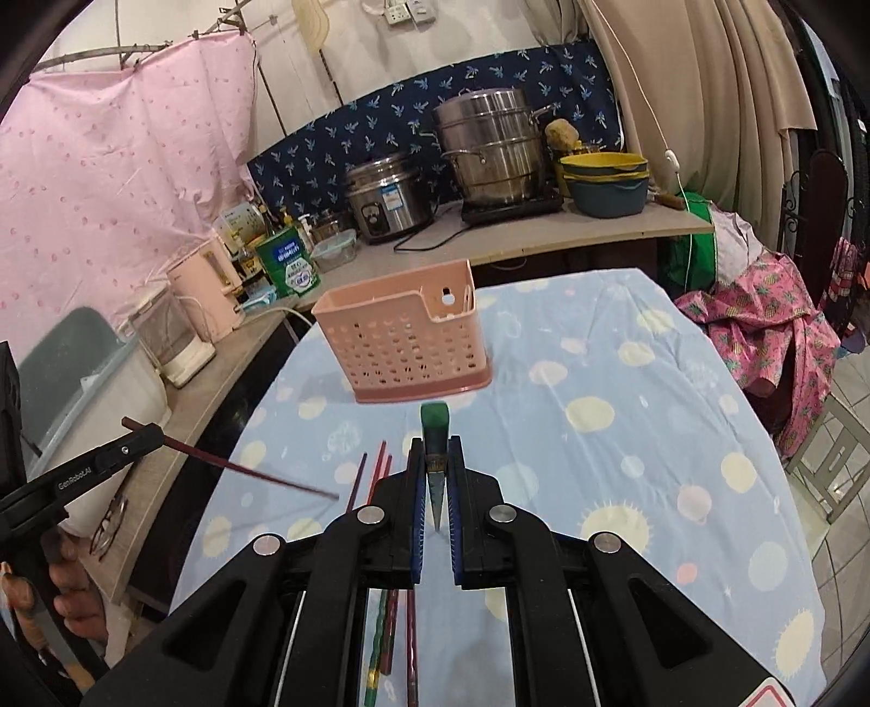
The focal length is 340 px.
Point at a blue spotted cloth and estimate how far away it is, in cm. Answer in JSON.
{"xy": [611, 418], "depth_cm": 31.0}
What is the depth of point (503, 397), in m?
0.382
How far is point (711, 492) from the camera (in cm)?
21.0
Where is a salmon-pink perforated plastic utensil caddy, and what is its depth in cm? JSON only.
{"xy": [406, 337], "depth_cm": 37.0}
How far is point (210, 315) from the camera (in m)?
0.710
